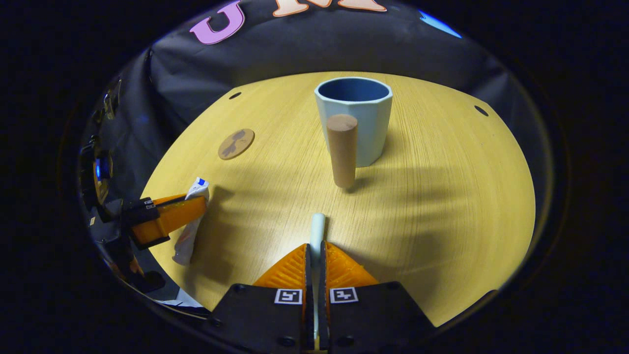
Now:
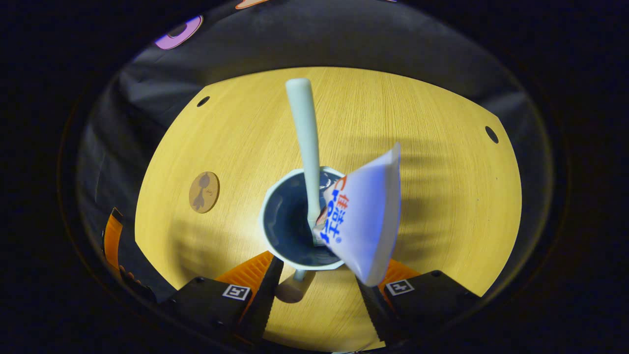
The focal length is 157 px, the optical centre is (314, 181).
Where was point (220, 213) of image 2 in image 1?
[250, 155]
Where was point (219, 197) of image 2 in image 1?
[252, 144]
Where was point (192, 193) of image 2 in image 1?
[223, 146]
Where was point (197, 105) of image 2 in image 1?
[229, 98]
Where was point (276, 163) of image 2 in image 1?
[309, 118]
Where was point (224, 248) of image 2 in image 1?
[246, 184]
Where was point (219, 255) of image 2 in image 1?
[237, 194]
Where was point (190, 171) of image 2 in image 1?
[222, 135]
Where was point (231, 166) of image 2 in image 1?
[267, 124]
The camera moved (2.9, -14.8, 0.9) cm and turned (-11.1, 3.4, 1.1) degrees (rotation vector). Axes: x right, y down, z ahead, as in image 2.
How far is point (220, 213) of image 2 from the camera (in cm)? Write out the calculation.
Same point in image 1: (250, 155)
Lens distortion: too large to triangulate
Depth by eye: about 21.2 cm
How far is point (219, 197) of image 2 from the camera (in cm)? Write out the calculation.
Same point in image 1: (252, 144)
Lens distortion: too large to triangulate
Depth by eye: about 22.1 cm
